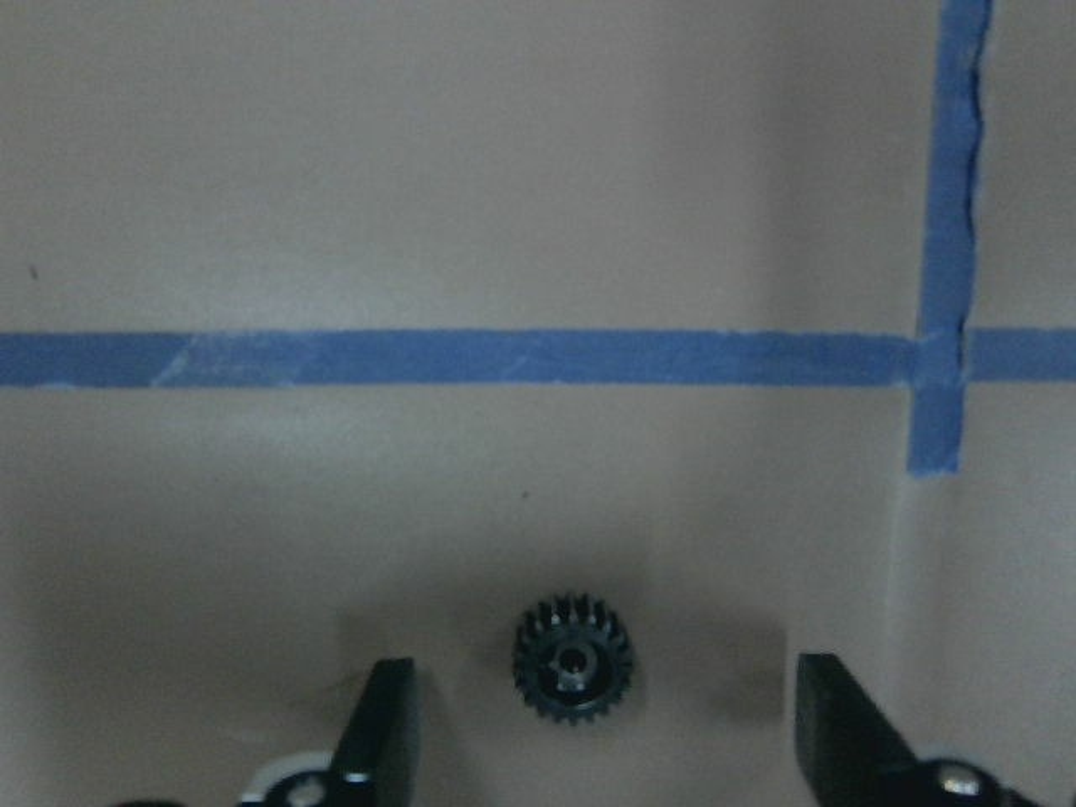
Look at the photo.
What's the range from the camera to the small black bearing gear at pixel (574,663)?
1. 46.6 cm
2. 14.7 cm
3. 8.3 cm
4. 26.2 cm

2.

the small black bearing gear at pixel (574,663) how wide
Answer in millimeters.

23 mm.

